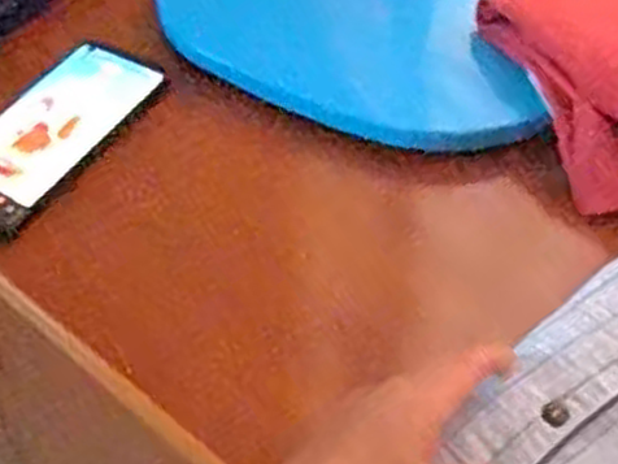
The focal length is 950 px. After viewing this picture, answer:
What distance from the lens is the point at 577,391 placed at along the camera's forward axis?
42.5cm

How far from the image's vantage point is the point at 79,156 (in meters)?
0.572

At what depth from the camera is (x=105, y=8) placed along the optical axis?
0.701 meters

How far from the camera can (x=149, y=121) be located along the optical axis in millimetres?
587

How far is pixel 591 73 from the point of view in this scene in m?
0.536

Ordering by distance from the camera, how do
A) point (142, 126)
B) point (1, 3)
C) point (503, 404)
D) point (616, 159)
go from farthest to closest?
point (1, 3) → point (142, 126) → point (616, 159) → point (503, 404)

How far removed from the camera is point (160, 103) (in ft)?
1.949

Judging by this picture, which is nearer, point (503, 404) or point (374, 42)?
point (503, 404)

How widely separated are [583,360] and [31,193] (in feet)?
1.046

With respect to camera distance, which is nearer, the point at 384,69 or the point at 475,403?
the point at 475,403

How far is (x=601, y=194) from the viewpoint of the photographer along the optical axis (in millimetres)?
526

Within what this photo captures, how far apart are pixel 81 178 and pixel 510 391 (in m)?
0.282

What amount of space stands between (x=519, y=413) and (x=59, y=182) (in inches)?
11.68

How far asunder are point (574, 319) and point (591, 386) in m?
0.039

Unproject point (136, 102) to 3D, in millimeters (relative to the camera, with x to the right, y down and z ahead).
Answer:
(-108, -82, 594)

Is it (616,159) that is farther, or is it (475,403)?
(616,159)

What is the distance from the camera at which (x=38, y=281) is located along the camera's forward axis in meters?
0.538

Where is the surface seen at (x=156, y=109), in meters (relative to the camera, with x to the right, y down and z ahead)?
(-0.096, -0.077, 0.592)

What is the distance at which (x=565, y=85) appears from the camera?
1.776ft

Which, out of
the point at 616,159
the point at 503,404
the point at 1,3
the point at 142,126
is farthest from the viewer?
the point at 1,3

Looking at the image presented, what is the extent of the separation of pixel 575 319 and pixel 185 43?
1.122 ft

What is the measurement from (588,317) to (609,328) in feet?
0.036

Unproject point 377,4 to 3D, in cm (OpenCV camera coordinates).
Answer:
(5.2, -17.2, 72.0)
